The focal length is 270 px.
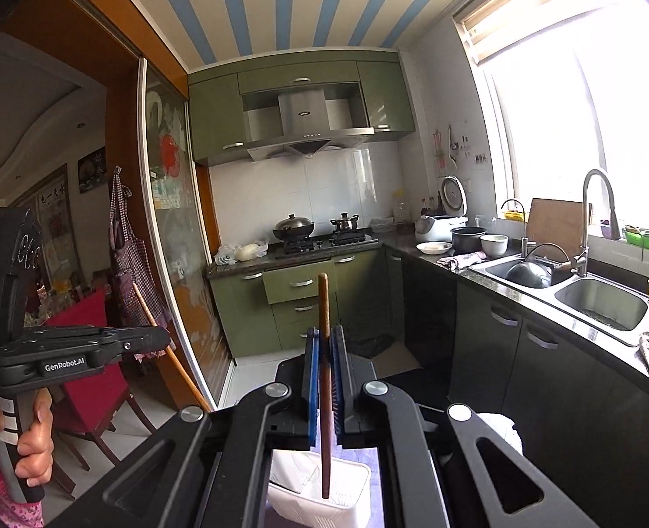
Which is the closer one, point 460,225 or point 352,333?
point 460,225

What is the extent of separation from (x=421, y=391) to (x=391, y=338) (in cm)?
66.7

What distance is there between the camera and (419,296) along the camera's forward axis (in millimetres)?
1460

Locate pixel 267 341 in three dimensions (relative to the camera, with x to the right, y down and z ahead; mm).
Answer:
(-428, 582, 1952)

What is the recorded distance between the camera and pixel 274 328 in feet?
6.315

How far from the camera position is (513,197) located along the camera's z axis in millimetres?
1330

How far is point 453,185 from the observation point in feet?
4.950

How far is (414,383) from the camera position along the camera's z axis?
1.469 meters

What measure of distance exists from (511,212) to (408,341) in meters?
1.082

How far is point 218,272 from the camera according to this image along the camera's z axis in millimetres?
1771

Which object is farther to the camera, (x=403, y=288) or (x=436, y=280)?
(x=403, y=288)

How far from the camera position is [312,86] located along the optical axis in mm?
1776

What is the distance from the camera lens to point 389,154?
91.16 inches

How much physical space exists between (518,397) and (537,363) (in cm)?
17.3

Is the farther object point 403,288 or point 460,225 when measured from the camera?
point 403,288

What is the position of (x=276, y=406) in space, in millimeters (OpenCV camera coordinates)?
(-14, 41, 69)

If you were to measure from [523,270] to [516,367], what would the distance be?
417 millimetres

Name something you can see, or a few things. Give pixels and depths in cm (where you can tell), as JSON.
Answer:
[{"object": "white basket", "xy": [322, 504], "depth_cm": 19.9}, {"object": "lighter stick", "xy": [169, 350]}]
